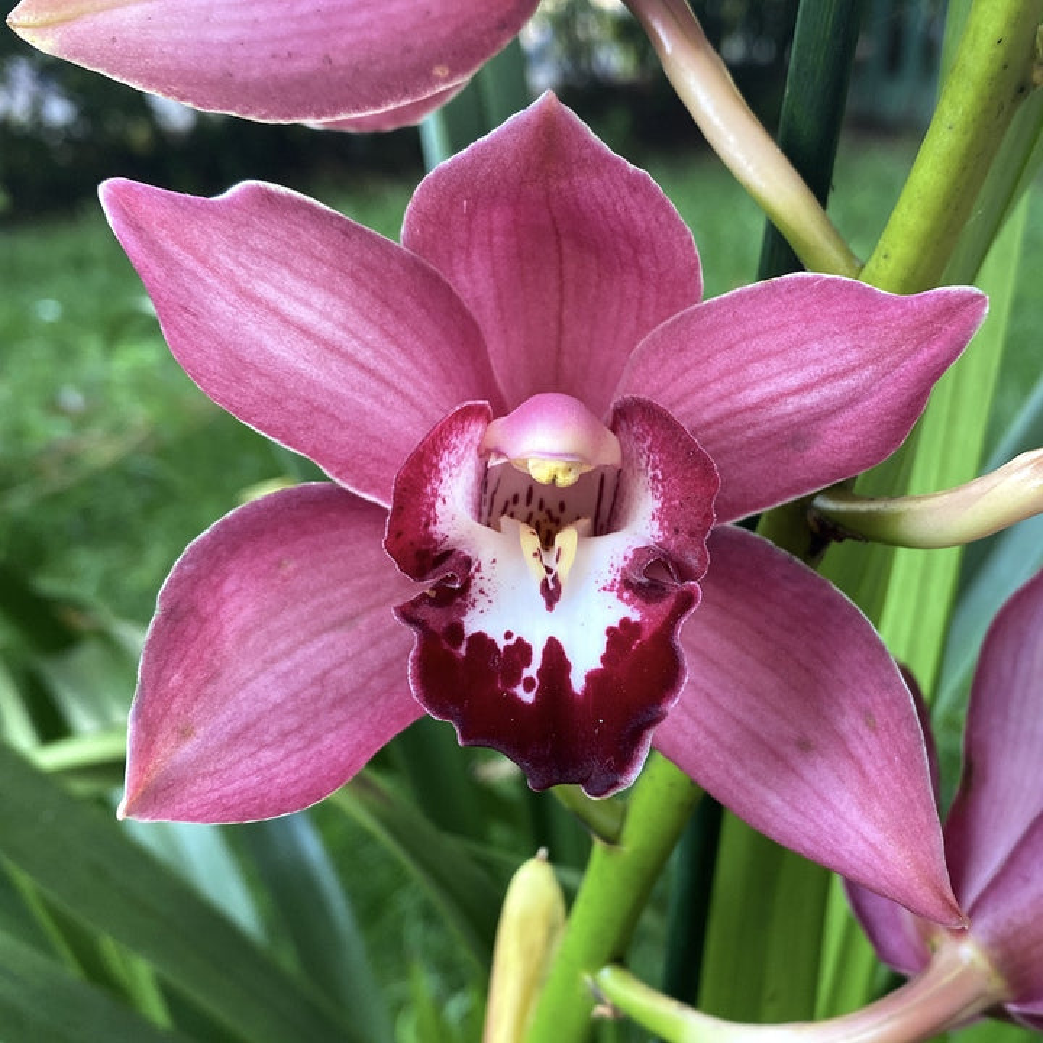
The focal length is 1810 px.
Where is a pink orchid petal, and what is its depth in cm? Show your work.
Location: (806, 726)
Opposite edges: (710, 538), (939, 920)
Size in the image = √((939 − 710)² + (920 − 538)²) = 445 px
Physical size ≈ 4.8 cm
Depth = focal length × physical size ÷ size in the image = 1810 × 4.8 ÷ 445 = 19.5 cm
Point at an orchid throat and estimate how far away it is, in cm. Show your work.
Location: (554, 580)
Opposite edges: (548, 785), (554, 394)
Size in the image = √((554 − 548)² + (785 − 394)²) = 391 px
Physical size ≈ 4.1 cm
Depth = focal length × physical size ÷ size in the image = 1810 × 4.1 ÷ 391 = 19.0 cm
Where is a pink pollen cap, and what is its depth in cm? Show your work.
Location: (552, 433)
Opposite edges: (488, 426), (617, 439)
Size in the image = √((617 − 488)² + (439 − 426)²) = 130 px
Physical size ≈ 1.4 cm
Depth = focal length × physical size ÷ size in the image = 1810 × 1.4 ÷ 130 = 19.5 cm
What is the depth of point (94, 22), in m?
0.174
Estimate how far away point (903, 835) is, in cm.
18.7
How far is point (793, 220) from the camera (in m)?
0.181
